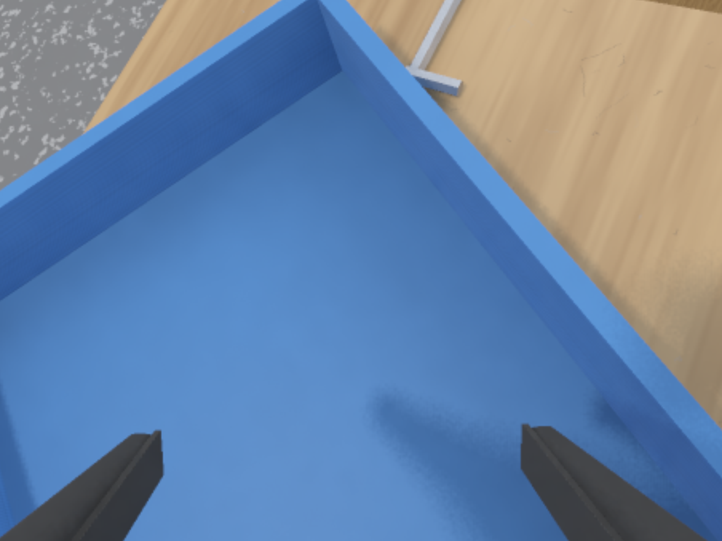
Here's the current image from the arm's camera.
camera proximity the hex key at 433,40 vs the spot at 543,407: spot at 543,407
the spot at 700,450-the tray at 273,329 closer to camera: spot at 700,450
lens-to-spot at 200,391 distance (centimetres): 20.7
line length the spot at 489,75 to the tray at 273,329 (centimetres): 13.8
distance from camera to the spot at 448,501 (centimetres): 17.9
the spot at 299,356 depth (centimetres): 20.4
